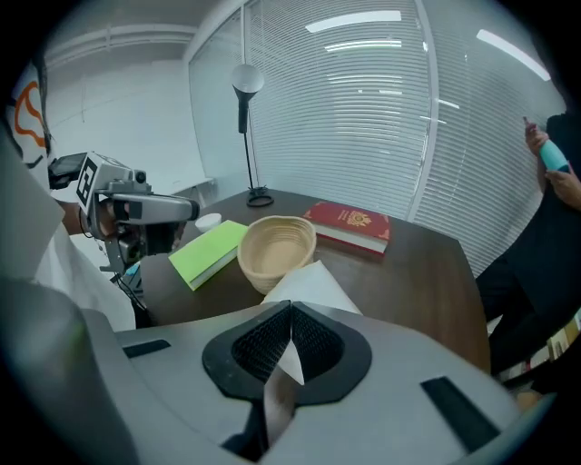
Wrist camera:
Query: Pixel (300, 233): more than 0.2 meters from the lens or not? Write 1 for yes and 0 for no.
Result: 1
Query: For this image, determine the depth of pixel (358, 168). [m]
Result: ~0.604 meters
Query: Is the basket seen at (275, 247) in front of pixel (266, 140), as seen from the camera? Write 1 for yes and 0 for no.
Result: 1
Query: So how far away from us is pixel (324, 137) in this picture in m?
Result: ~0.617 meters
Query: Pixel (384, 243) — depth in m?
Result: ~0.327 meters
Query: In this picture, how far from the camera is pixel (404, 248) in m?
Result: ~0.356 meters
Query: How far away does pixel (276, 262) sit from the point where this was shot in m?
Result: ~0.335 meters
